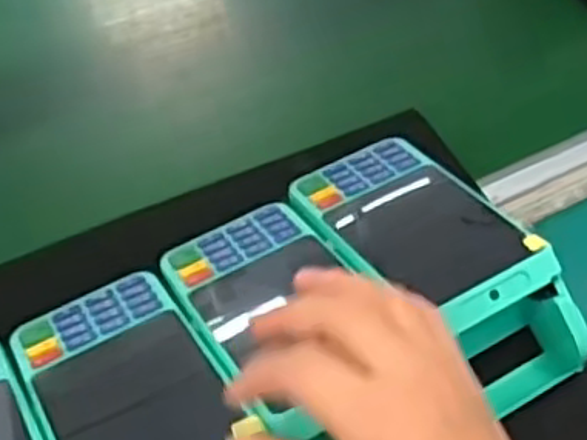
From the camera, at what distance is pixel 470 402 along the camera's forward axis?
324 millimetres

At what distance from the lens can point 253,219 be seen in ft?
1.58

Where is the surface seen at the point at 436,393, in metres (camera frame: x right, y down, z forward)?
(0.051, 0.061, 0.312)

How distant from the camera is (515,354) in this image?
1.455 ft

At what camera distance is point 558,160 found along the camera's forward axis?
1.718 ft

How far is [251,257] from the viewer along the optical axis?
18.09 inches

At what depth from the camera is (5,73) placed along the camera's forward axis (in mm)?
1048

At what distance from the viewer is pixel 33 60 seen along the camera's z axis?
1048mm

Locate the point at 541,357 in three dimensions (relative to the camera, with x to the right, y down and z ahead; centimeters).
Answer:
(12.1, 6.7, 42.6)

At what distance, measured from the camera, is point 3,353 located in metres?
0.44

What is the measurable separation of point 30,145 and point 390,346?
0.84 m

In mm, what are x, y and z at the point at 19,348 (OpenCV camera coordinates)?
(-122, 60, 443)

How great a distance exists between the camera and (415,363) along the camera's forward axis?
0.32 metres
